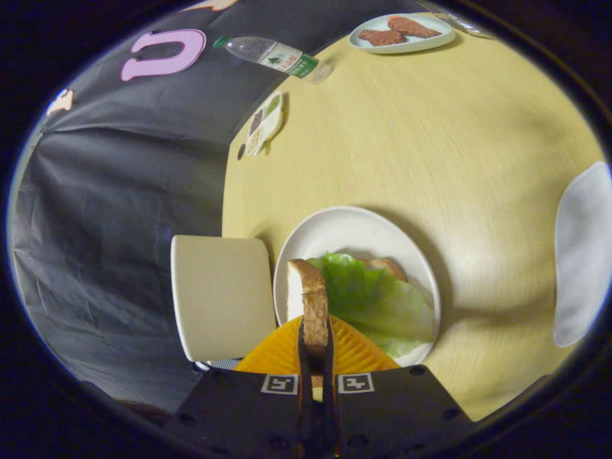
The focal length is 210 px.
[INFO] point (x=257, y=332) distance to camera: 28.9 centimetres
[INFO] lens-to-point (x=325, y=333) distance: 10.2 centimetres
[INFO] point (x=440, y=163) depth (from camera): 15.1 centimetres
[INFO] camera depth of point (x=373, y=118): 21.2 centimetres
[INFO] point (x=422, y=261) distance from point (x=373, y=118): 19.8 centimetres
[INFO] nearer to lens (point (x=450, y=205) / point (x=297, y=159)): Point (x=450, y=205)
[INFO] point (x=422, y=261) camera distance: 13.3 centimetres
